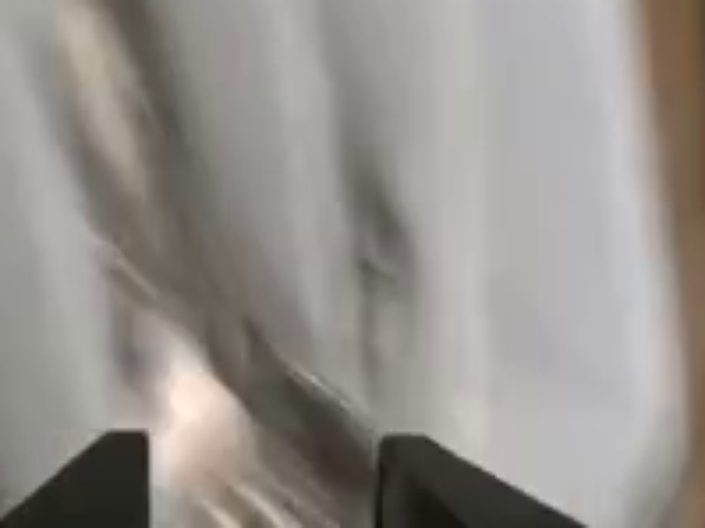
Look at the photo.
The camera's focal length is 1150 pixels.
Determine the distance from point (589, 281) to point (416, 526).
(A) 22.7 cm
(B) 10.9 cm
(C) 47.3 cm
(A) 22.7 cm
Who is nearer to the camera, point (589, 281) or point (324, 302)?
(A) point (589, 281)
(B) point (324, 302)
(B) point (324, 302)
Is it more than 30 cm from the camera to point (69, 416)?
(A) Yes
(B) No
(B) No
